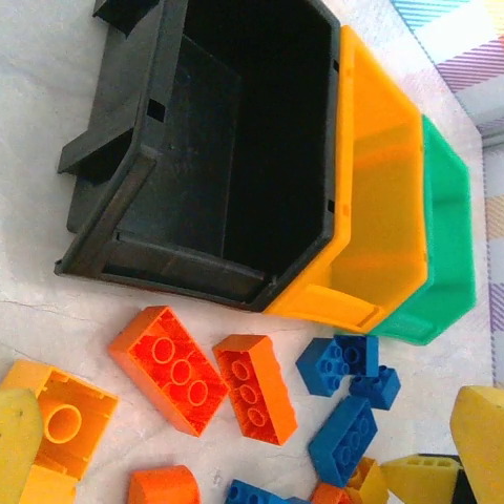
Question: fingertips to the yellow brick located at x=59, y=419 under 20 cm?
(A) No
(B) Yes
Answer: B

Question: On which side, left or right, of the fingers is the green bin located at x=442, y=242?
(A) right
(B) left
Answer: A

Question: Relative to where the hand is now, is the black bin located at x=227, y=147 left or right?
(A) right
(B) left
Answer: B

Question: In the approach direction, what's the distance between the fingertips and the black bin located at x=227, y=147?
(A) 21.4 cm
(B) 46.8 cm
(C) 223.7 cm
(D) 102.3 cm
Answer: A

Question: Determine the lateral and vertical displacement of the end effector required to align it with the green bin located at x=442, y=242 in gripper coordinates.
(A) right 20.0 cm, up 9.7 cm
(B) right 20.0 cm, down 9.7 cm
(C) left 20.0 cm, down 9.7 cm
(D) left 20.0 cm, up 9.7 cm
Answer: B

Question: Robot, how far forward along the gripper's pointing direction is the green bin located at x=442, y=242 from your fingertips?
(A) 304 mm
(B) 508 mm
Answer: A

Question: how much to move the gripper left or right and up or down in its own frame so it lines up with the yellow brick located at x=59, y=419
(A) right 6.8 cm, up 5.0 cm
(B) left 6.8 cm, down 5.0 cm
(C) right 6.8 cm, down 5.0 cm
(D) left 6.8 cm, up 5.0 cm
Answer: B

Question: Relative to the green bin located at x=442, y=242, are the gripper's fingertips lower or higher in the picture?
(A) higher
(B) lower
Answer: B

